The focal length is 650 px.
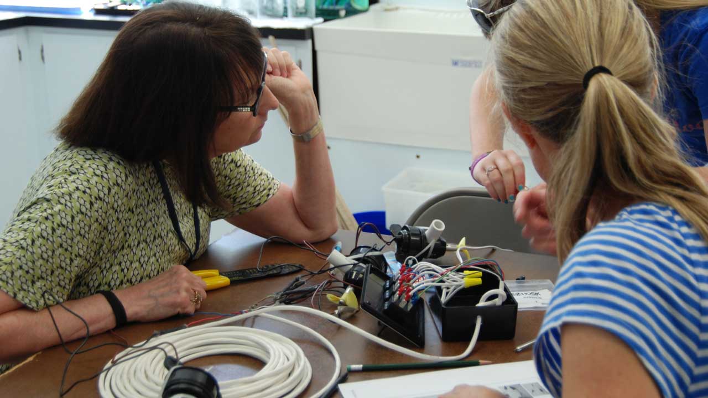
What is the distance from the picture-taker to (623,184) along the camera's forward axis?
77 cm

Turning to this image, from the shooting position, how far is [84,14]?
333 centimetres

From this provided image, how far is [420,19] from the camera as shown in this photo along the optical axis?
3.23m

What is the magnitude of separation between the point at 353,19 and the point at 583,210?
8.20ft

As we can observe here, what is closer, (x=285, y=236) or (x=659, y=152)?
(x=659, y=152)

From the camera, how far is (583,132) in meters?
0.77

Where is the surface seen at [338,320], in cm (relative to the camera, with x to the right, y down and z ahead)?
(-3, 21, 112)

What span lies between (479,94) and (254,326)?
1.03 meters

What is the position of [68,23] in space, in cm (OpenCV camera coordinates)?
(-143, -88, 324)

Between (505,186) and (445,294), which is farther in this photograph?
(505,186)

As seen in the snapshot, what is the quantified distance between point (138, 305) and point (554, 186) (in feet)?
2.52

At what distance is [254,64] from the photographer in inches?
51.9

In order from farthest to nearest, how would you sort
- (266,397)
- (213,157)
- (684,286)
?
(213,157)
(266,397)
(684,286)

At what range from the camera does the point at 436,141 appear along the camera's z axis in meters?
2.94

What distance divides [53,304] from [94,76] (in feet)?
1.49

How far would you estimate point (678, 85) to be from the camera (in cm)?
131

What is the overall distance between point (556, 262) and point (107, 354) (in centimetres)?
94

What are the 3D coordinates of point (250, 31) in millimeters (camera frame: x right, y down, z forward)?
(-211, -344, 1325)

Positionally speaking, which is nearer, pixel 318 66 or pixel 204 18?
pixel 204 18

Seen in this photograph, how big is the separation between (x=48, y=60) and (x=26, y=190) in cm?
243

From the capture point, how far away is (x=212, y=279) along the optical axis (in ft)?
4.33

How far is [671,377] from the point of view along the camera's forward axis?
2.09 ft

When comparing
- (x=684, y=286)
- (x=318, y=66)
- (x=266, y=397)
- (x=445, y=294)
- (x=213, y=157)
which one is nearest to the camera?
(x=684, y=286)
